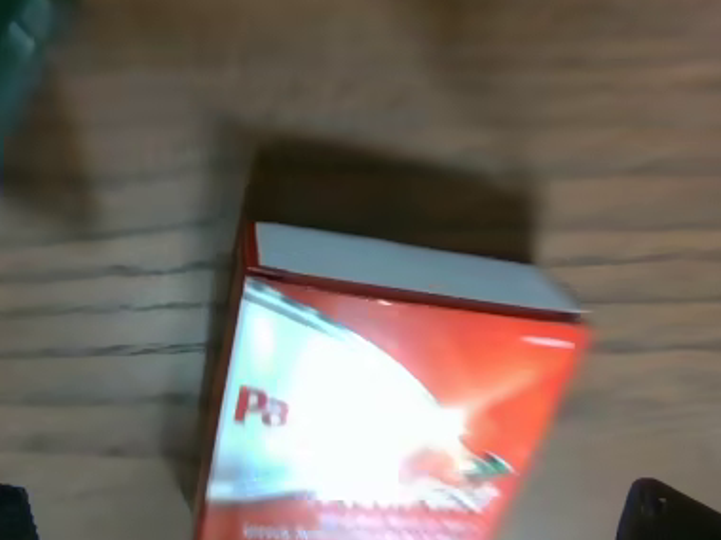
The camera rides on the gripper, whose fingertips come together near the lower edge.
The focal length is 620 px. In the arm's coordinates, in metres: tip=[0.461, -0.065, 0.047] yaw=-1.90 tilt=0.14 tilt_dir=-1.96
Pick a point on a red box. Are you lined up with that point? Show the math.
Red box: pixel (374, 431)
Going straight down, the gripper lands at: (287, 400)
Gap right in the picture ≈ 0.018 m
Gap up in the picture ≈ -0.010 m
Picture right, in the arm's axes = (cos(yaw), sin(yaw)) = (cos(-1.90), sin(-1.90)) = (-0.323, -0.946)
Picture up, in the arm's axes = (-sin(yaw), cos(yaw)) = (0.946, -0.323)
Move = gap right × picture right + gap up × picture up = 0.018 × (-0.323, -0.946) + (-0.010) × (0.946, -0.323) = (-0.015, -0.014) m
New position = tip + move = (0.461, -0.065) + (-0.015, -0.014) = (0.446, -0.079) m
Distance to move = √((-0.015)² + (-0.014)²) = 0.021 m
Lined up (within 0.02 m)? 0.021 ≥ 0.02, so no
